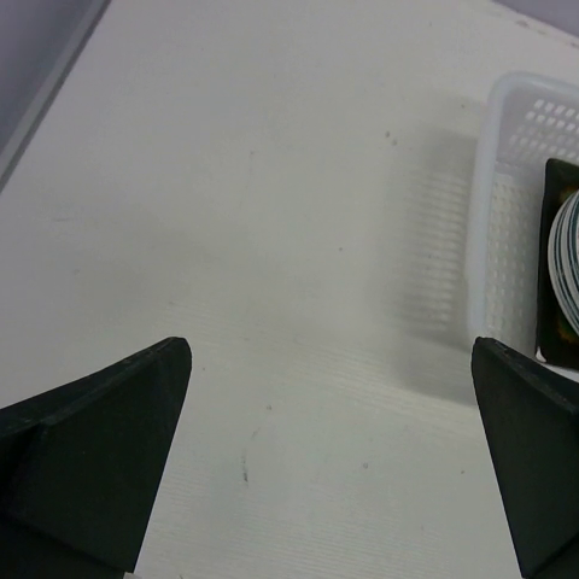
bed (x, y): not in frame
